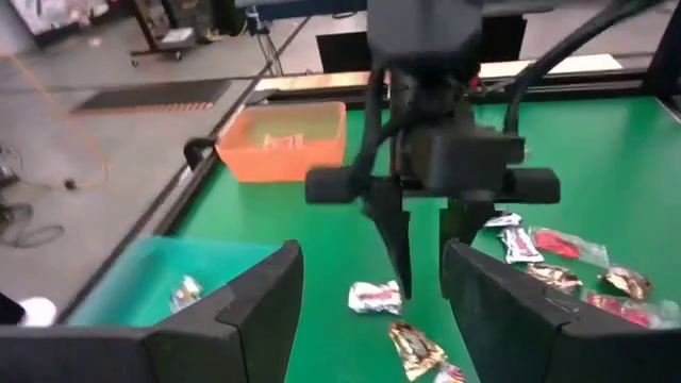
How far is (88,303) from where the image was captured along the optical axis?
0.33 meters

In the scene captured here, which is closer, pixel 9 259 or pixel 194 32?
pixel 9 259

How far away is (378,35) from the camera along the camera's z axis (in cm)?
18.5

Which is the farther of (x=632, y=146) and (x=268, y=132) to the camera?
(x=268, y=132)

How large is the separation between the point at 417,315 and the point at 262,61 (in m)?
3.41

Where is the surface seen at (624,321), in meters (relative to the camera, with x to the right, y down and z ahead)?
(0.050, 0.023, 0.061)

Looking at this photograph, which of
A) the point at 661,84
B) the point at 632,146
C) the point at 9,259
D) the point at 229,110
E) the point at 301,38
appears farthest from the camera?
the point at 301,38

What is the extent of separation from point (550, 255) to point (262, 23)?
0.96 metres

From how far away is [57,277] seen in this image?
162.0cm

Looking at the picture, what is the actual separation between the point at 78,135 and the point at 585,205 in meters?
3.39

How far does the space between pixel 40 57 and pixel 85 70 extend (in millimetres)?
1309

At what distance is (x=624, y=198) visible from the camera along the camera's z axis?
1.349 feet

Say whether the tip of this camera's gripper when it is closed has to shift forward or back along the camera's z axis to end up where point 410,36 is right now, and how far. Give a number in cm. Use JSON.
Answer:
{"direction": "forward", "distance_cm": 7.1}

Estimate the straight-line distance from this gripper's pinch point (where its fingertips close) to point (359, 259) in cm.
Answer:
29.9

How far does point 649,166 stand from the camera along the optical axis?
17.49 inches

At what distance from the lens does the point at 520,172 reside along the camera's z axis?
0.24 meters

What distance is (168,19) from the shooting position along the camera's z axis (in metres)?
3.95

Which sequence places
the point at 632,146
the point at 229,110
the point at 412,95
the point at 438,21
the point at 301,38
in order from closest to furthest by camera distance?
1. the point at 438,21
2. the point at 412,95
3. the point at 632,146
4. the point at 229,110
5. the point at 301,38

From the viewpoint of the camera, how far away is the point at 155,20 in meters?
3.96

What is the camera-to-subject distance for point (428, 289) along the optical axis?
36.0cm

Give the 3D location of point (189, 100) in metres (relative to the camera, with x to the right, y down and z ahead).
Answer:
(-1.299, -0.797, 2.899)

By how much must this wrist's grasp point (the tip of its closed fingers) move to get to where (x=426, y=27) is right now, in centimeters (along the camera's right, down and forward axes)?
(3.3, -10.6, 6.9)

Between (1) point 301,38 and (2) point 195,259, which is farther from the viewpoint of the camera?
(1) point 301,38

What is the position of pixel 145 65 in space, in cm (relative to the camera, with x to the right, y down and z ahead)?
(-217.6, -141.9, 374.7)

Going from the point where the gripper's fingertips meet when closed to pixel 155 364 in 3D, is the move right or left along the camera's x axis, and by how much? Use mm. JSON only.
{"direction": "left", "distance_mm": 30}

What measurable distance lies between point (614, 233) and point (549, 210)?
0.220 feet

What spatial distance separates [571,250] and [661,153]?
0.24 meters
